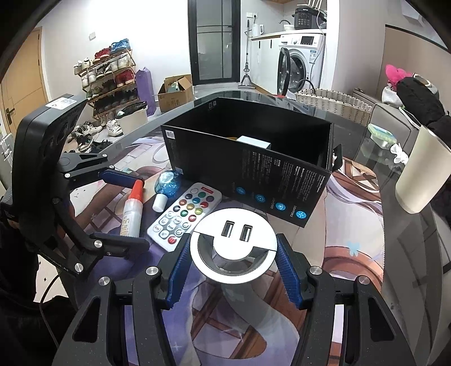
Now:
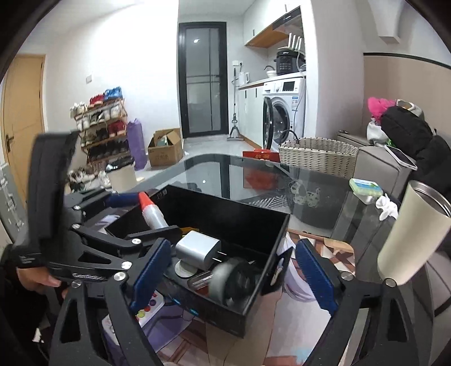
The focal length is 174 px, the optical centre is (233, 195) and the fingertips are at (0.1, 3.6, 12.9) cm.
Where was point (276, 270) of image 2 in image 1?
[329, 158]
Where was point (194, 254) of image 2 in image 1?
[255, 146]
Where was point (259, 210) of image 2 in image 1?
[303, 120]
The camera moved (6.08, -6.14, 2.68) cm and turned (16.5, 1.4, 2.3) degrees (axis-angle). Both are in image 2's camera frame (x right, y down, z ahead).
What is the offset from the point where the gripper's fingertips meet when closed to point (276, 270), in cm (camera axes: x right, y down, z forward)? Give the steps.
Match in image 1: (329, 158)
Lens distortion: too large to triangulate
Estimated depth ≈ 14.2 cm
Right of the camera ≈ 3.8 cm
Down from the camera ≈ 6.8 cm
From the fingertips = (right, down, depth) - fingertips = (3.8, 6.8, 14.2) - (0.1, 3.6, 12.9) = (3.7, 3.2, 1.3) cm
Is that point where the fingertips would close? no
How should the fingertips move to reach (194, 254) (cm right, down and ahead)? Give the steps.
Match in image 1: (255, 146)
Lens distortion: too large to triangulate
Estimated depth ≈ 18.6 cm
Right of the camera ≈ -4.5 cm
Down from the camera ≈ 6.8 cm
From the fingertips = (right, down, depth) - fingertips = (-4.5, 6.8, 18.6) - (0.1, 3.6, 12.9) = (-4.6, 3.2, 5.7) cm
Is that point where the fingertips would close? no
